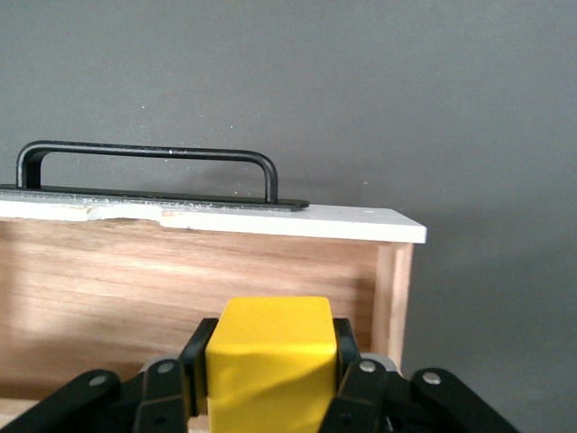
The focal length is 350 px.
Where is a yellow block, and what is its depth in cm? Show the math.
Location: (271, 349)
Endpoints: (206, 364), (335, 364)
Apparent size = 335 - 206 = 129 px
Actual size: about 4.6 cm
Distance from the camera = focal length * actual size / apparent size = 350 * 4.6 / 129 = 12.5 cm
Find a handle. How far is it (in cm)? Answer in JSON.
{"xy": [29, 162], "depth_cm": 21.8}
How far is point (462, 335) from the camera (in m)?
0.39
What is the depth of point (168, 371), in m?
0.11
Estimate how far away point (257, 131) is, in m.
0.36
